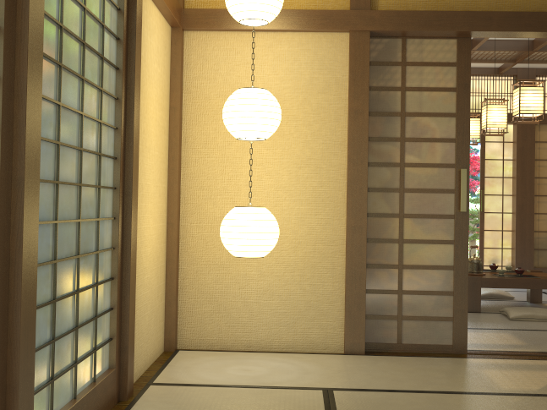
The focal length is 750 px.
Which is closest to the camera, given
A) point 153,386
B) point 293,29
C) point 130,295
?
point 130,295

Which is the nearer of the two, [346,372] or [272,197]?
[346,372]

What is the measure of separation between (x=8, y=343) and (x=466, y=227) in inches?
145

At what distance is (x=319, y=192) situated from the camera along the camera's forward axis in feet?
17.1

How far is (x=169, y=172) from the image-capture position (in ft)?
16.9

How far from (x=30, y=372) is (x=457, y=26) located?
3815 mm

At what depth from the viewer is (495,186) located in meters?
10.6

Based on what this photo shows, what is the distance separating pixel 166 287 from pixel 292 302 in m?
0.87

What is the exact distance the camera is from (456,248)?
5301 millimetres

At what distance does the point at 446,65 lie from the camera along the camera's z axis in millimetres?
5313

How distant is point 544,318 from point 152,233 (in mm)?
3964

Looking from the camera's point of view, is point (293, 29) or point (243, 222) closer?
point (243, 222)

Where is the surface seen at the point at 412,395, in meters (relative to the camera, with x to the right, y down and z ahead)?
(0.75, 1.02, 4.04)

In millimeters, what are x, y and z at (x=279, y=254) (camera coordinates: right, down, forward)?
(41, 346, 5222)

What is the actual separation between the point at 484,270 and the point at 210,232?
3.98 m

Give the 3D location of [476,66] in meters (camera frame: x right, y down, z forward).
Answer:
(2.81, -1.92, 10.35)

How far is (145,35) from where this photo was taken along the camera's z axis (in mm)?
4325

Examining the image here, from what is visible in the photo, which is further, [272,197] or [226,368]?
[272,197]

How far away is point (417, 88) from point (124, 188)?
2.43 metres

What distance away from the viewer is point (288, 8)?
17.1 feet

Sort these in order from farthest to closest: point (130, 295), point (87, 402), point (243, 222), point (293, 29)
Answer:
point (293, 29)
point (243, 222)
point (130, 295)
point (87, 402)

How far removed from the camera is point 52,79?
9.13 ft

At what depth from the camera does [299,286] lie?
5221 millimetres
